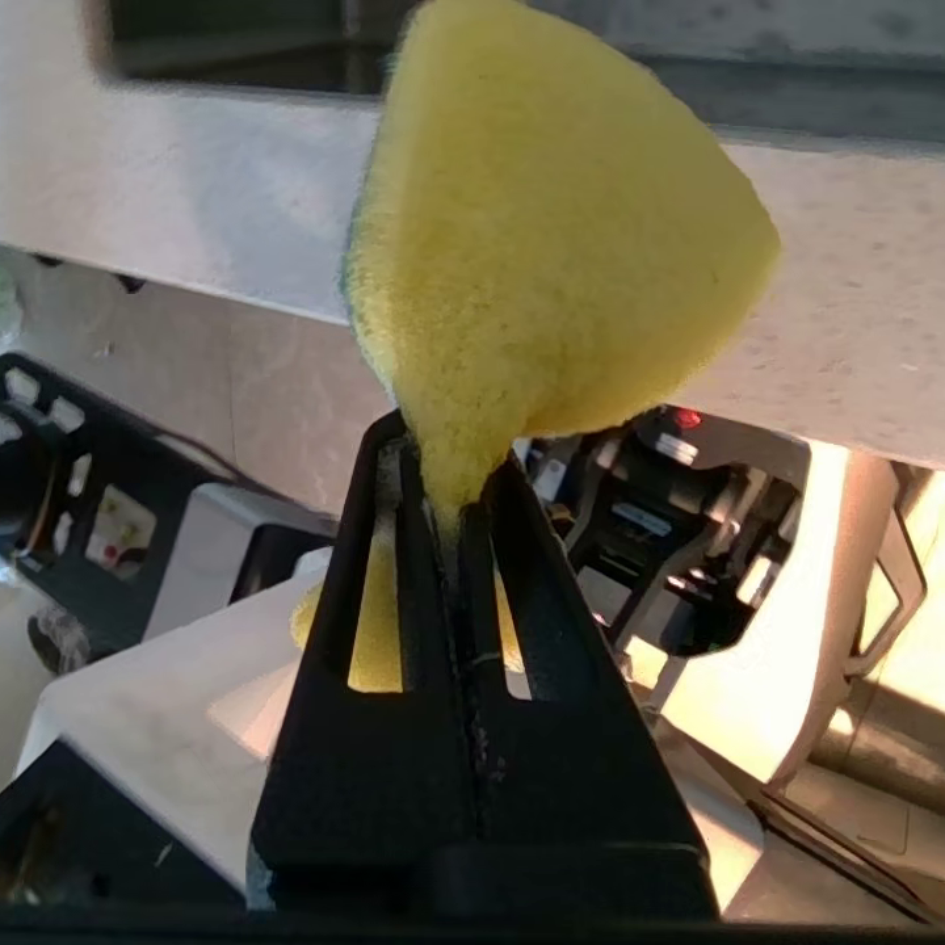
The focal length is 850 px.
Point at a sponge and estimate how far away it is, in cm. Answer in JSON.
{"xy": [546, 236], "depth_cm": 11.8}
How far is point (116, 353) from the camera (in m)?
1.866
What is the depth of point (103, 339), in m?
1.884
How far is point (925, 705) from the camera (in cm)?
112.4
